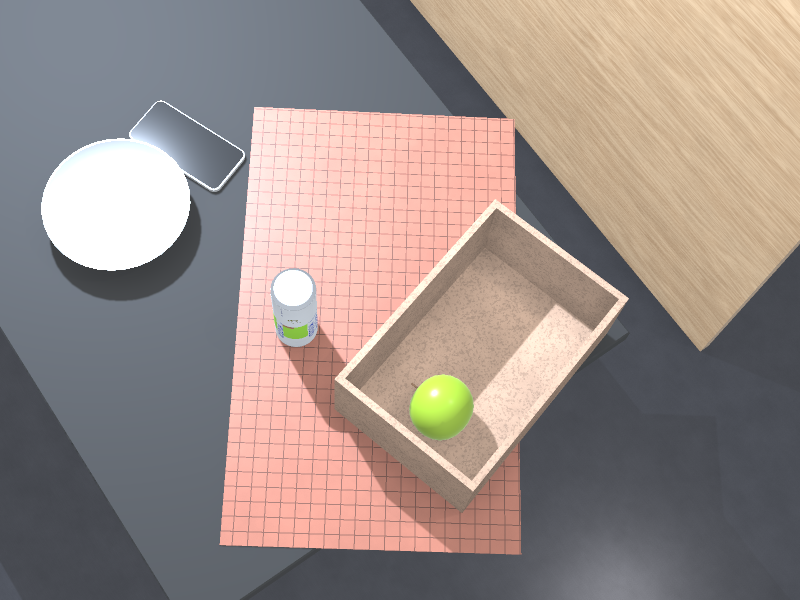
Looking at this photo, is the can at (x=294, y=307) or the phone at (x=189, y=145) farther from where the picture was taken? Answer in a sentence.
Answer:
When the can at (x=294, y=307) and the phone at (x=189, y=145) are compared by camera distance, the farther is the phone.
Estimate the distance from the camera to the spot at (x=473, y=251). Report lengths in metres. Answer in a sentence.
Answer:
Looking through the camera, the spot at (x=473, y=251) is about 1.47 meters away.
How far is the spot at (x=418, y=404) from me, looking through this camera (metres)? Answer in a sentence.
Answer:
In camera coordinates, the spot at (x=418, y=404) has a depth of 1.37 meters.
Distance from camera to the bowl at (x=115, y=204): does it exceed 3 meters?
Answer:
no
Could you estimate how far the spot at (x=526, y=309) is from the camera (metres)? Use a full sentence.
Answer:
The distance between the camera and the spot at (x=526, y=309) comes out to 1.49 meters.
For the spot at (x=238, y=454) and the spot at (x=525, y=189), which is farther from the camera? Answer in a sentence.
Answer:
From the camera's viewpoint, the farther of the spot at (x=238, y=454) and the spot at (x=525, y=189) is the spot at (x=525, y=189).
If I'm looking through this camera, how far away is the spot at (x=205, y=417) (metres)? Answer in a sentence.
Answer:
Seen from the camera, the spot at (x=205, y=417) lies at a depth of 1.42 meters.
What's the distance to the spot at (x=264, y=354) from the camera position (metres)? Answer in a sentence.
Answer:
The spot at (x=264, y=354) appears at a camera distance of 1.45 meters.
